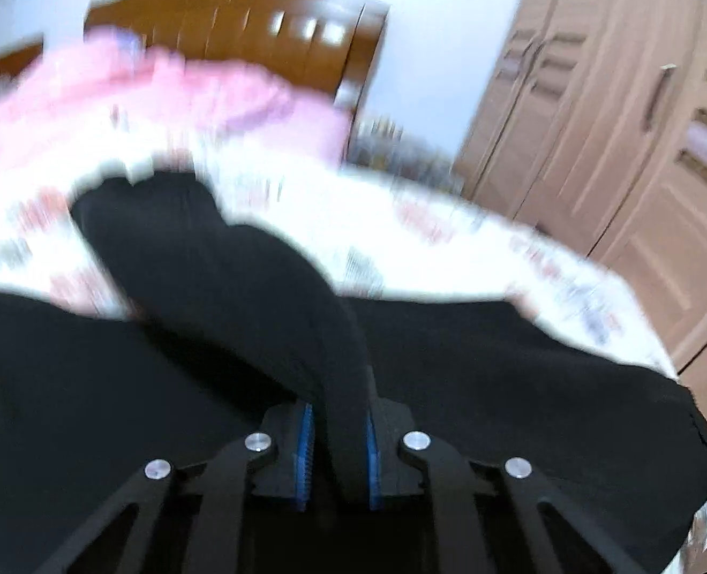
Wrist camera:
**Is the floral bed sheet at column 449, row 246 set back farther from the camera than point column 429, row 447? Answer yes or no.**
Yes.

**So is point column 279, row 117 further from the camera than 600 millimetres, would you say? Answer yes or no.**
Yes.

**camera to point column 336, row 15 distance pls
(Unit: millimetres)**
~1165 millimetres.

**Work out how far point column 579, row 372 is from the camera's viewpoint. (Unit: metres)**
~0.240 metres.

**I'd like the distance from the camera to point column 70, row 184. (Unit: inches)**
~11.0 inches.

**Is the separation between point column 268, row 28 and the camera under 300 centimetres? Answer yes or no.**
Yes.

